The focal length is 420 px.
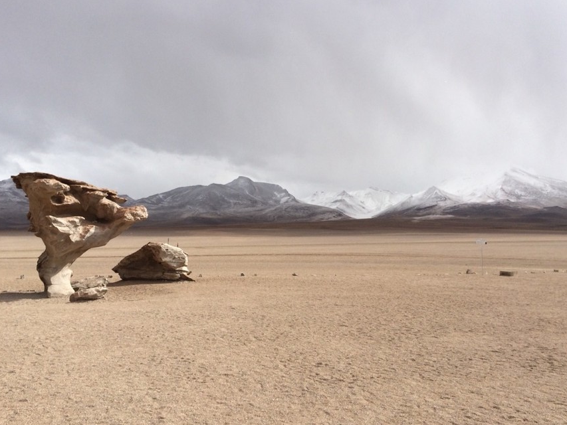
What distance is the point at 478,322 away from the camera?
1011cm

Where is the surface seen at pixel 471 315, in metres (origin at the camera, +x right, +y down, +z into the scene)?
(4.94, 2.70, 10.91)

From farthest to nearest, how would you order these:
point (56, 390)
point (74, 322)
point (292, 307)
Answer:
point (292, 307), point (74, 322), point (56, 390)

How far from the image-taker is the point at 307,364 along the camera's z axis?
7.11m

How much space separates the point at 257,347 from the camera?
814 cm

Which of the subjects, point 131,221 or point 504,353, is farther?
point 131,221

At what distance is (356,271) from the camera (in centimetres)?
2180

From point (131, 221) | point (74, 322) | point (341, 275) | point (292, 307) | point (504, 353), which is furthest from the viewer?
point (341, 275)

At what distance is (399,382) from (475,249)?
35375mm

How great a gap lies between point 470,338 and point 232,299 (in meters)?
7.39

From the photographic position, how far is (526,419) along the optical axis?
4.97 m

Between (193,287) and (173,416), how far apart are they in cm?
1139

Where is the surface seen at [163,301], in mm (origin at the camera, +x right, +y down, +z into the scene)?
(-3792, 2825, 13497)

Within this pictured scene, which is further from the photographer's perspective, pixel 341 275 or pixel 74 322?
pixel 341 275

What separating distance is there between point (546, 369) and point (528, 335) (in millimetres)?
2357

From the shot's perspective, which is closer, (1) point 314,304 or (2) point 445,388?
(2) point 445,388

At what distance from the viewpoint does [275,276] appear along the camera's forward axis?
19528mm

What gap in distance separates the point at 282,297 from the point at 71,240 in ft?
23.8

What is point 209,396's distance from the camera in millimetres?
5782

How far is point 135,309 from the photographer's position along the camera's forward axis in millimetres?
12014

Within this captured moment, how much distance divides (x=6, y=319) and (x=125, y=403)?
691 cm

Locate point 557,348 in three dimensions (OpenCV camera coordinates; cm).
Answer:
(518, 257, 782)

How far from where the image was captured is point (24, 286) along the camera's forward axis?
1734 centimetres
